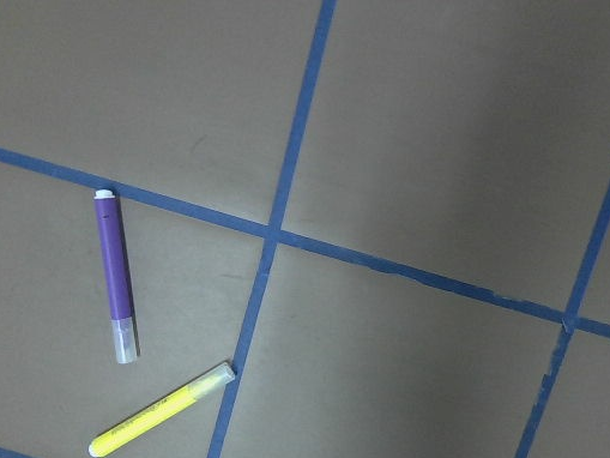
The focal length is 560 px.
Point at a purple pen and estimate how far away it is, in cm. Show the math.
Pixel: (106, 203)
Edges: (104, 190), (128, 362)
Apparent size = √((128 - 104)² + (362 - 190)²) = 174 px
Real size ≈ 13.4 cm
Distance from the camera = focal length × real size / apparent size = 560 × 13.4 / 174 = 43.1 cm
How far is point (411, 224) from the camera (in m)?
0.42
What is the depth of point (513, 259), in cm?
42.7
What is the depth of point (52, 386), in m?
0.45
